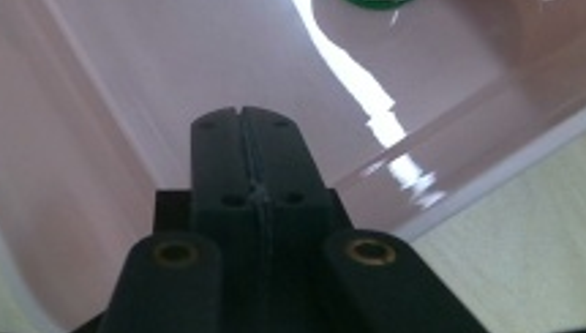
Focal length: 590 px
Q1. distance from camera to the spot at pixel (252, 263)?
A1. 8.4 centimeters

Q2. Work out how far the spot at pixel (584, 236) is from the camera's viewpoint.
A2. 22.4 centimeters

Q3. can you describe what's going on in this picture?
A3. a black two-fingered gripper is pointing into a pale pinkish plastic container, with its fingers closed together. there's a bright streak of glare on the container, and part of something green shows at the top edge. a light-coloured surface is visible outside the container at the lower right.

Q4. I'd like the distance from the camera to the box wall near (61, 1).
A4. 21.9 centimeters

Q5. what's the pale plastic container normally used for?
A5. holding or storing things

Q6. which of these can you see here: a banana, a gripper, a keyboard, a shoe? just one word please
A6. gripper

Q7. The box wall near (61, 1) is how far from the spot at pixel (342, 91)?
A7. 11.5 centimeters

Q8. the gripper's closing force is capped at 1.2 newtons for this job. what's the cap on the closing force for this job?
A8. 1.2 newtons

